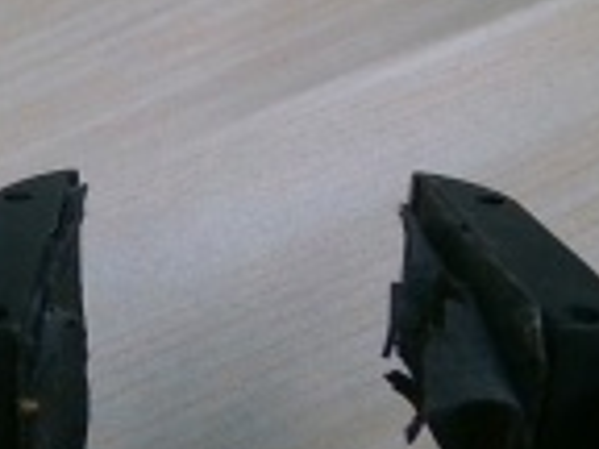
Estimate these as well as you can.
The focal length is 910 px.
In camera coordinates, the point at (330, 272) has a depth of 152 millimetres.
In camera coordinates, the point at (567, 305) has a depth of 80 millimetres.
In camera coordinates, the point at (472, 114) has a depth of 172 millimetres.
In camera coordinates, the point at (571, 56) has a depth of 182 millimetres.
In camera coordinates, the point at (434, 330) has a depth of 98 millimetres.
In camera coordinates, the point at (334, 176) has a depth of 161 millimetres.
